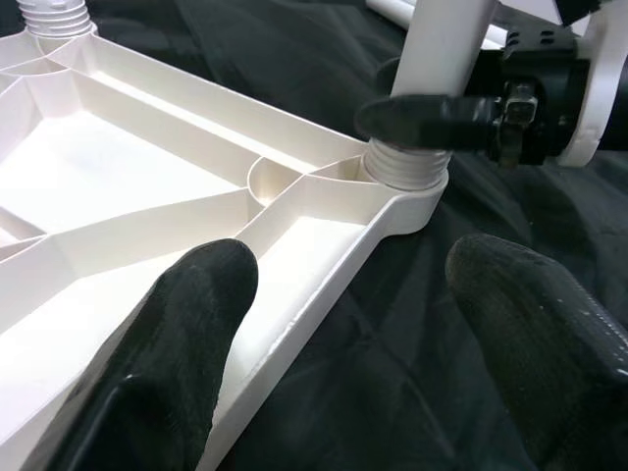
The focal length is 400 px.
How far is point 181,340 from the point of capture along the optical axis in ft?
0.215

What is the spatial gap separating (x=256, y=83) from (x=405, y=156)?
0.181 m

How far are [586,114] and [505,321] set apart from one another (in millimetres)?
138

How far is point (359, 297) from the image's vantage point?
21.7 centimetres

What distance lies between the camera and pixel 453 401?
17.6 cm

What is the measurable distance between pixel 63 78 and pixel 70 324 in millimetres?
206

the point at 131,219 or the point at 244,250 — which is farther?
the point at 131,219

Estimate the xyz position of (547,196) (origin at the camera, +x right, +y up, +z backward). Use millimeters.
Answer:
(163, 26, -283)

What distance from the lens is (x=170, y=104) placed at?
30.9cm

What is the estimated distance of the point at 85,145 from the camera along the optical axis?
27.5 centimetres

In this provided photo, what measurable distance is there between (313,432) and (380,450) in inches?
1.09

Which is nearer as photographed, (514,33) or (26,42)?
(514,33)

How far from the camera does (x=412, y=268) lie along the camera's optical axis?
9.35 inches

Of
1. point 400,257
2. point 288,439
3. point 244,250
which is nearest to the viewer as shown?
point 244,250

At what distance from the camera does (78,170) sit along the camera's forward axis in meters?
0.256

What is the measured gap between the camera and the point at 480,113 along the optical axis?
18.5 cm

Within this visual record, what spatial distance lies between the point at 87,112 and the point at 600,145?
13.04 inches

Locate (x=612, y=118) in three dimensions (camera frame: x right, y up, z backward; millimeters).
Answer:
(126, 49, -170)

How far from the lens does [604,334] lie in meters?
0.060

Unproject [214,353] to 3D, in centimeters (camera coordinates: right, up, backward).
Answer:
(-2.0, -2.3, -7.7)

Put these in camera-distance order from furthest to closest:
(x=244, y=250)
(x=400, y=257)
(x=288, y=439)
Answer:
(x=400, y=257) → (x=288, y=439) → (x=244, y=250)

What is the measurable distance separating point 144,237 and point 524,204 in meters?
0.242

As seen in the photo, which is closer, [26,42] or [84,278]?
[84,278]
